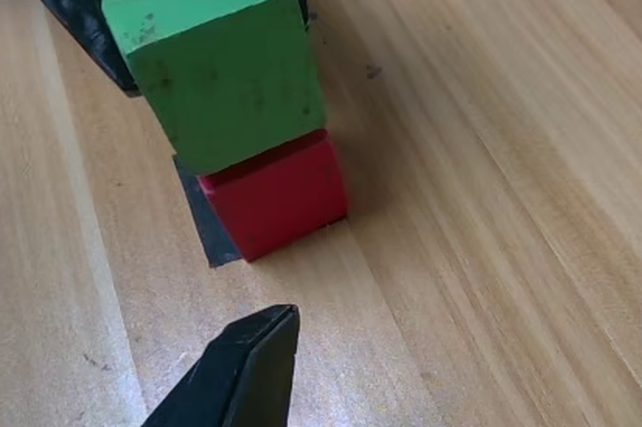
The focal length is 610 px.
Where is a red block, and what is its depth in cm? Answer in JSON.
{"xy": [275, 193], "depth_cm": 18.2}
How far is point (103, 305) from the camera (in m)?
0.198
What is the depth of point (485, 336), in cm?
18.8
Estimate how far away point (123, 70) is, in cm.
14.4
